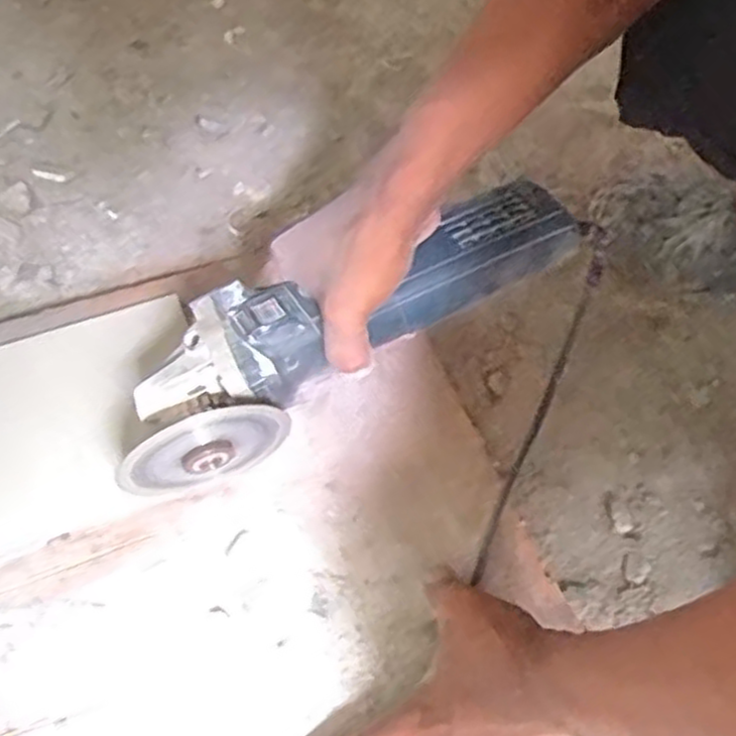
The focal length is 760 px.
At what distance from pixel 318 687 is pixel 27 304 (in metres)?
0.378

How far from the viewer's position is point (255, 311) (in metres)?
0.438

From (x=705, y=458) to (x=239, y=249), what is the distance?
39.0 centimetres

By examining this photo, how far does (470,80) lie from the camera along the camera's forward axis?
37.4cm

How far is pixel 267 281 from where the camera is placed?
468mm

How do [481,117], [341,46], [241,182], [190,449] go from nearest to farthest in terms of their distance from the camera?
[481,117] → [190,449] → [241,182] → [341,46]

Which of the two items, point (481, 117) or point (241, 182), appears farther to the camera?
point (241, 182)

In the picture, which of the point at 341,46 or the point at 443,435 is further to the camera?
the point at 341,46

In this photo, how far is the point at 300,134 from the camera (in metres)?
0.717

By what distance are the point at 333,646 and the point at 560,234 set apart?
10.93 inches

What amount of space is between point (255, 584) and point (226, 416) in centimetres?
11.7

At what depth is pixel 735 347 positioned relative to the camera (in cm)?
59.4

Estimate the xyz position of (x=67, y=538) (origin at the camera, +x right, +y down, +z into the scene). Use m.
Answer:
(-0.186, 0.106, 0.471)

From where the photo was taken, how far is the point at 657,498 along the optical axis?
0.515 metres

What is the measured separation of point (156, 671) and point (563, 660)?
0.788 feet

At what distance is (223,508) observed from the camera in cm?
48.9

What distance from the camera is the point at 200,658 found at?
1.449ft

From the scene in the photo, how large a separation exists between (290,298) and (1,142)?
42.5 cm

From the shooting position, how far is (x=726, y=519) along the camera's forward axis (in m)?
0.507

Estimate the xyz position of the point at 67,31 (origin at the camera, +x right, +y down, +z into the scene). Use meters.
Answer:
(-0.303, -0.338, 0.767)

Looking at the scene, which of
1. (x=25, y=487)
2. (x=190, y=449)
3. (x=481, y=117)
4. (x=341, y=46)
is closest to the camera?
(x=481, y=117)

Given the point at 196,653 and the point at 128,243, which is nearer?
the point at 196,653

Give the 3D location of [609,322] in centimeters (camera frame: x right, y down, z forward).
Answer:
(18.9, -3.6, 59.8)
